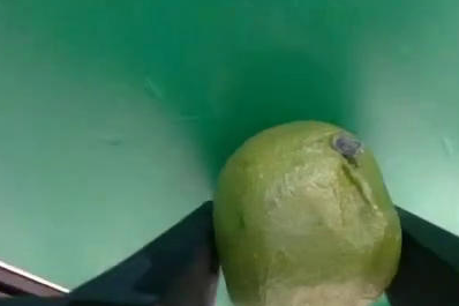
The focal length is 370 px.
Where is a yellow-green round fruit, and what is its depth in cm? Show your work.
Location: (306, 223)
Opposite edges: (216, 248), (392, 204)
Apparent size = sqrt((392 - 216)**2 + (248 - 204)**2) = 181 px
Actual size ~ 4.1 cm
Distance from the camera = focal length * actual size / apparent size = 370 * 4.1 / 181 = 8.4 cm
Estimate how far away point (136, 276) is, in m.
0.063
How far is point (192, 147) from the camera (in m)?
0.115
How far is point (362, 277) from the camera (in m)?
0.080
